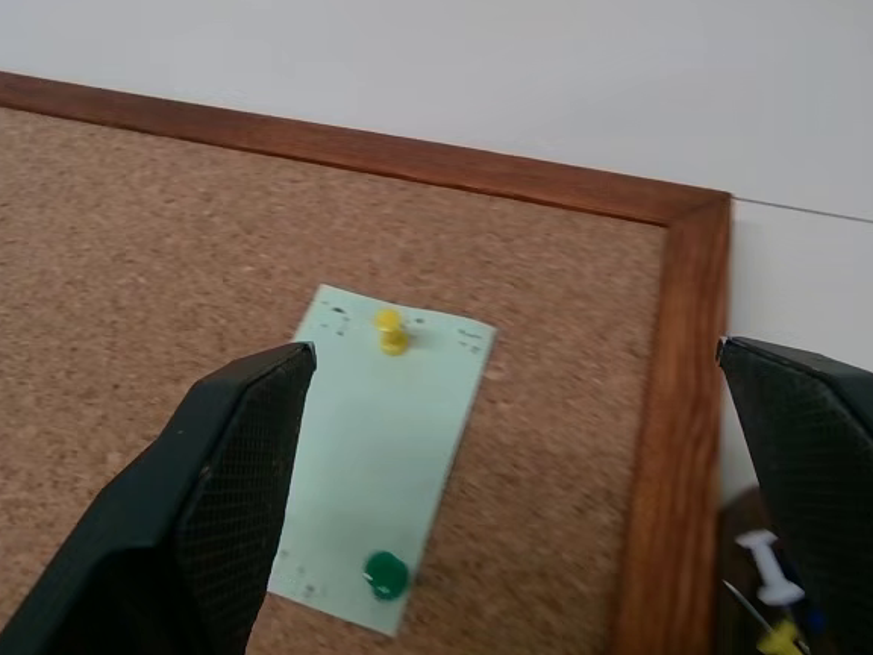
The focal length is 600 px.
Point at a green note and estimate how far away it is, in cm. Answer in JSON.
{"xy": [382, 460], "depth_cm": 13.4}
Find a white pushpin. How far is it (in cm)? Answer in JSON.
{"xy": [764, 557], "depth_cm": 11.7}
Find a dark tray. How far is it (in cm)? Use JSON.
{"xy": [737, 633], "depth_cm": 11.1}
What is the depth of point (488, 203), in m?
0.181
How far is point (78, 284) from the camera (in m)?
0.168
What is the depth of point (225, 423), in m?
0.069
